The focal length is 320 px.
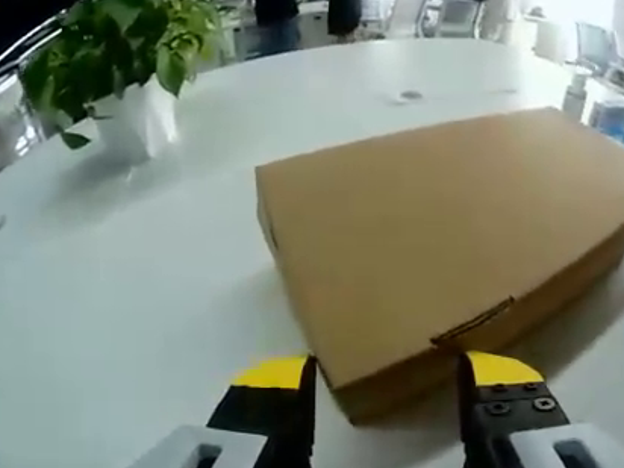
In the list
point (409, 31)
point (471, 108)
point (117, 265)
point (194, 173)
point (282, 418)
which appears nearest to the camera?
point (282, 418)

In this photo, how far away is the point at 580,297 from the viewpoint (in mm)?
183

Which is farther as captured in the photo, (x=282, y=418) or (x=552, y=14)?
(x=552, y=14)

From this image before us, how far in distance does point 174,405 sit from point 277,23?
9.235ft

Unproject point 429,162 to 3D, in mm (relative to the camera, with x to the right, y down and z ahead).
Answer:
(72, -44, 184)

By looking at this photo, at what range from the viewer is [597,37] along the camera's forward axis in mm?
1517

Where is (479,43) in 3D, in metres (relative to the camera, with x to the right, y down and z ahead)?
(0.588, -0.721, 0.917)

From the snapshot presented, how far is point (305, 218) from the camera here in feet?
0.54

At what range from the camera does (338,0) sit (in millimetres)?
2187

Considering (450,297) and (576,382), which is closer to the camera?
(450,297)

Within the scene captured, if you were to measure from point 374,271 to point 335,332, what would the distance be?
0.03 m

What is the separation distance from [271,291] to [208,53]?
449mm

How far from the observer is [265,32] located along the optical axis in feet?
7.61

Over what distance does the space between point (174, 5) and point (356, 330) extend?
21.66 inches

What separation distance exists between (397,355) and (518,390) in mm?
43

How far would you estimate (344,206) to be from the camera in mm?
165

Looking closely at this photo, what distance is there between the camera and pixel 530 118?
21.6 cm

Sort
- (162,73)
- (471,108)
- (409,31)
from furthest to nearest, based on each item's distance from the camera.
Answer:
(409,31) → (471,108) → (162,73)

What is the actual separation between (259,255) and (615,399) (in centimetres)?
30.6

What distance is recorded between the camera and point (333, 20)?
91.22 inches

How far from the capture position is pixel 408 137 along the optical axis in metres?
0.21

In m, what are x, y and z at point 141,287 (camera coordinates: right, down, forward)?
(-0.167, 0.051, 0.274)

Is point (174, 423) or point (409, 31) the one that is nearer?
point (174, 423)
